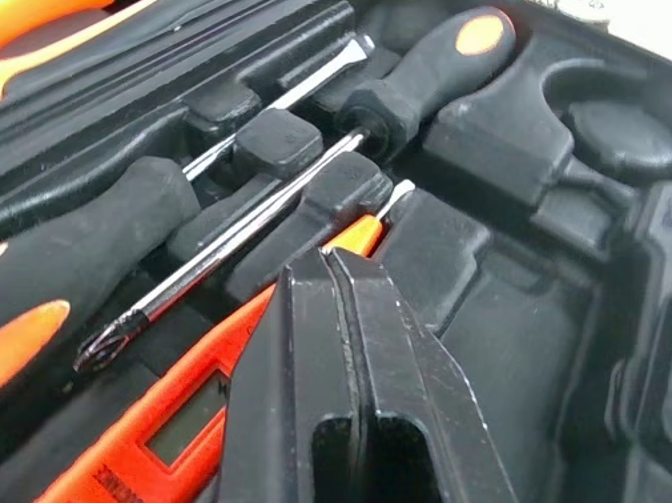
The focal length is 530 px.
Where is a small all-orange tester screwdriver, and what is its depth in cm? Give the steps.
Location: (135, 481)
Endpoints: (122, 415), (197, 492)
Apparent size = √((197 - 122)² + (492 - 415)²) = 107 px
Actual size ≈ 1.7 cm
Distance = focal length · actual size / apparent size = 530 · 1.7 / 107 = 8.4 cm
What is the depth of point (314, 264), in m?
0.087
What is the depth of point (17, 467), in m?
0.086
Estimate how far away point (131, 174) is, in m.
0.113
